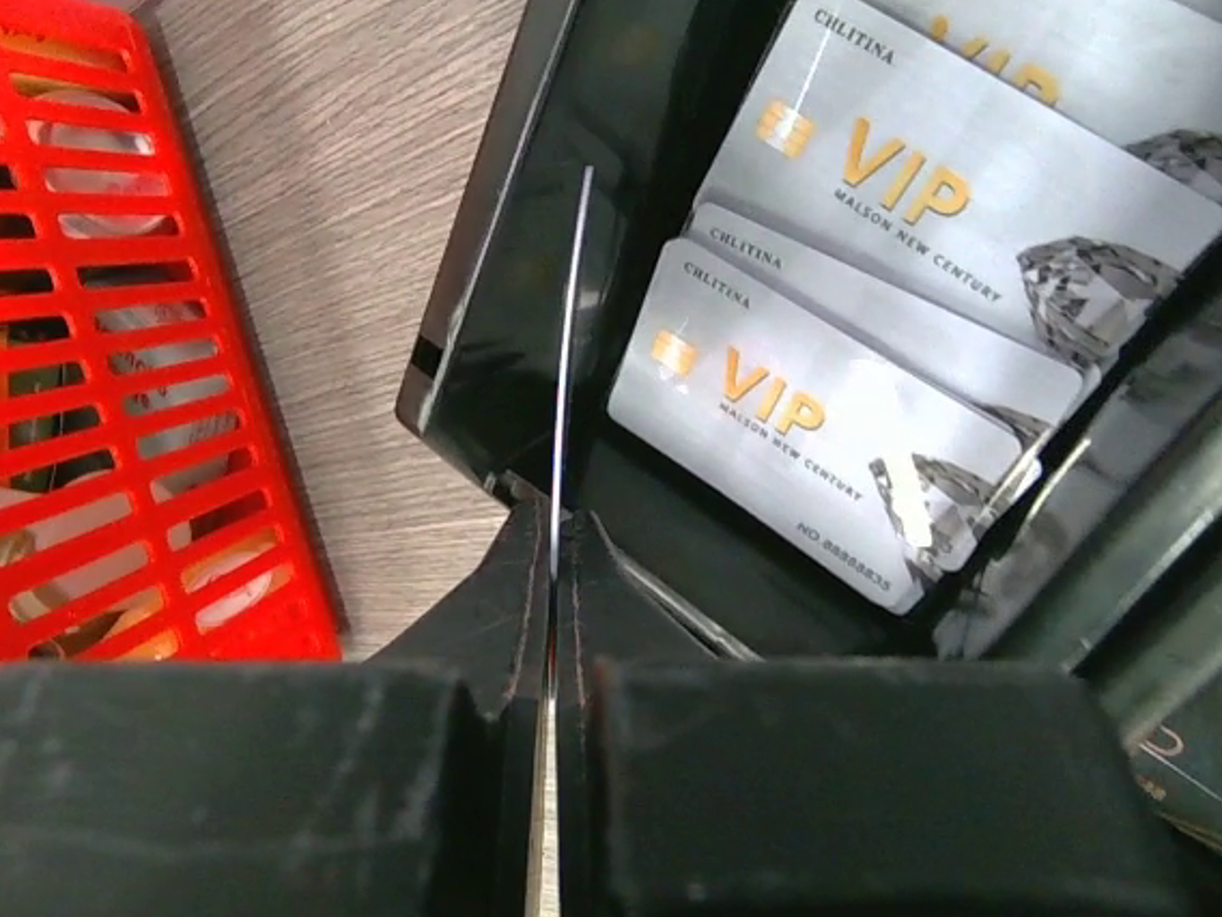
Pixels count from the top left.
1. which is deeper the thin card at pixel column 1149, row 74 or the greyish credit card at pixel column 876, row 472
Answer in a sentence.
The greyish credit card is deeper.
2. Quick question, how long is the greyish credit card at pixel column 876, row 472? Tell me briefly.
3.5 inches or so.
